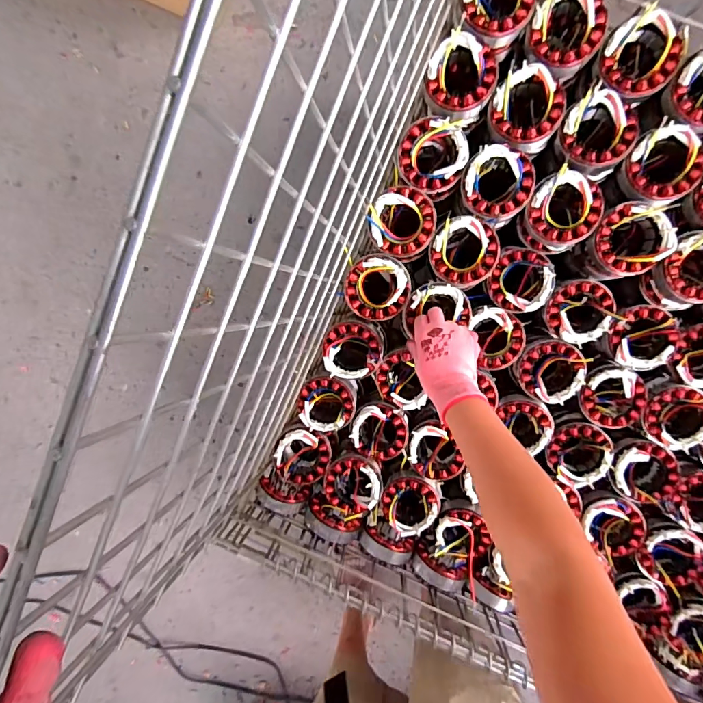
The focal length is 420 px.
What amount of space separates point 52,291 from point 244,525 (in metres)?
0.85

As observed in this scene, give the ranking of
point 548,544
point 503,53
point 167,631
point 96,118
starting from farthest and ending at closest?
point 167,631 → point 96,118 → point 503,53 → point 548,544

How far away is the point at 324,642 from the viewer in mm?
1078

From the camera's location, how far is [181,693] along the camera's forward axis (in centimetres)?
115.7

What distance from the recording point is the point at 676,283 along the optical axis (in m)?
0.52

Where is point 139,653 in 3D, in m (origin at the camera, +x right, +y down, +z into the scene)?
(-0.580, 0.825, 1.156)

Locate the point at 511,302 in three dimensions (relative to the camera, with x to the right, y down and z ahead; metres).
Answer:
(0.222, -0.068, 0.586)

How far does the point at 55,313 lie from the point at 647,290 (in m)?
1.24

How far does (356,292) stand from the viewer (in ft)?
1.86

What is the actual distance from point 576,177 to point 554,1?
0.661 feet

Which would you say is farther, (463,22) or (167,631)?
(167,631)

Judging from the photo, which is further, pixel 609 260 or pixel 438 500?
pixel 438 500

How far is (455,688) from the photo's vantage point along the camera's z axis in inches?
23.02

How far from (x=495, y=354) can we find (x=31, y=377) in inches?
44.26

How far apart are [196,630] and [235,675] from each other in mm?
166

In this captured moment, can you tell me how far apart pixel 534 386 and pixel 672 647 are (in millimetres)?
432

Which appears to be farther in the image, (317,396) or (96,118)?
(96,118)

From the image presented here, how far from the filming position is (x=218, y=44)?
3.026 feet

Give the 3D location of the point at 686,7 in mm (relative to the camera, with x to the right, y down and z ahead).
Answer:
(365, -376, 462)

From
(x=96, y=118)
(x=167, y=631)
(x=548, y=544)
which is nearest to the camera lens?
(x=548, y=544)

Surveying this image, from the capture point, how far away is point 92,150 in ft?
3.21

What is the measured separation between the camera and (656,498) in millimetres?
590

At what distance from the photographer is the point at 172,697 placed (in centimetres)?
116.2
